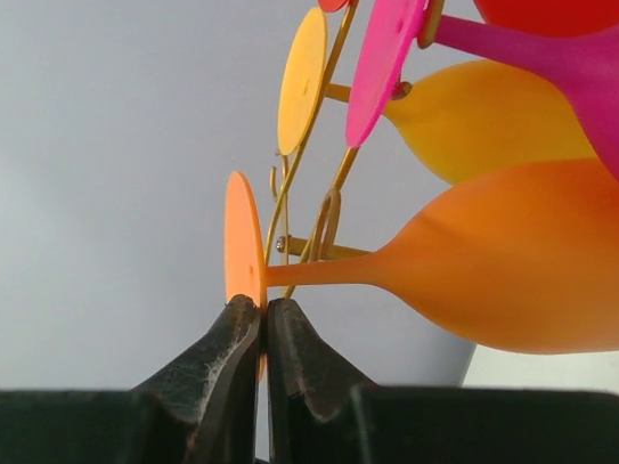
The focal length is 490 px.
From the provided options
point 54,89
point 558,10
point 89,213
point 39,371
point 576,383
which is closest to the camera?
point 558,10

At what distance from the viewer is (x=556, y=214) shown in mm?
154

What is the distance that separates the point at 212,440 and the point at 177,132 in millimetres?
571

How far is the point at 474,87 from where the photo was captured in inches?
10.24

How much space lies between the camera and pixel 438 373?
0.737 metres

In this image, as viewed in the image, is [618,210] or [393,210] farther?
[393,210]

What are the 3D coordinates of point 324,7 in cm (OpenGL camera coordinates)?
(0.6, 10.0, -22.2)

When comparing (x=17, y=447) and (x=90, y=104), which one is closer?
(x=17, y=447)

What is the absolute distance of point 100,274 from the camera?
2.042ft

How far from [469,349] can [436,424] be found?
0.753 meters

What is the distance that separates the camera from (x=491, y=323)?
6.19 inches

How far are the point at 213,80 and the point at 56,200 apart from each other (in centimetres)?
24.5

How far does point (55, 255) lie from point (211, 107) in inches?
10.85

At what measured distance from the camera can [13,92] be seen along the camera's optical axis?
55.2 centimetres

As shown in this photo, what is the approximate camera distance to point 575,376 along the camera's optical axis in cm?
49.6

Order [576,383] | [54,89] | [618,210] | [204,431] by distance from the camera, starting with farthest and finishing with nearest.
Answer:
[54,89] → [576,383] → [618,210] → [204,431]

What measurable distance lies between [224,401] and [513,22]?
22.1cm

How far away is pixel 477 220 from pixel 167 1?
1.708 feet

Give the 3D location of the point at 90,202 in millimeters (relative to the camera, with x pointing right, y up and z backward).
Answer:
(-274, 37, -597)

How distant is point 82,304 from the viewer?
0.629 metres

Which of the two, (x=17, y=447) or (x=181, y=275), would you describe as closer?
(x=17, y=447)

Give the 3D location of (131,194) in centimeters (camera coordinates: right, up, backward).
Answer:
(-22.3, 4.7, -60.2)

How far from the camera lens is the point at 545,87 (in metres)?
0.259
